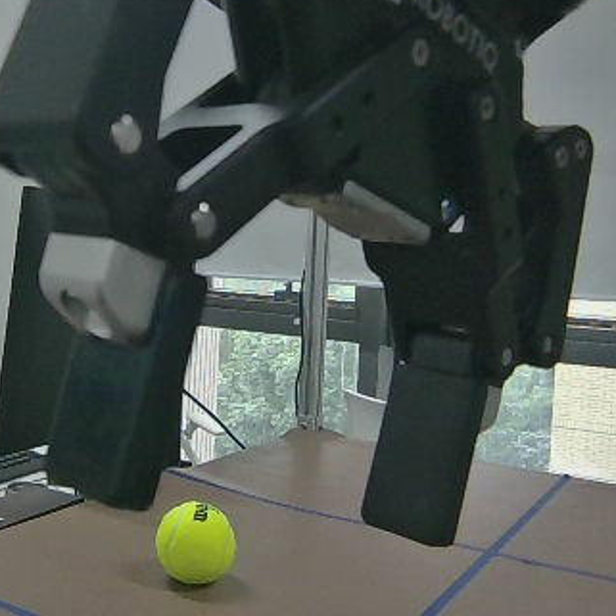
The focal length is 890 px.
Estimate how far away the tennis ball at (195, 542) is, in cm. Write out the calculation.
Actual size ~ 6.6 cm
Opposite edges: (195, 501), (195, 584)
Apparent size = 584 - 501 = 83 px
Distance from the camera = focal length * actual size / apparent size = 890 * 6.6 / 83 = 70.8 cm
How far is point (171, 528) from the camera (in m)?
0.755
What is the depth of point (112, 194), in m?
0.122
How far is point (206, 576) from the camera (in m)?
0.743
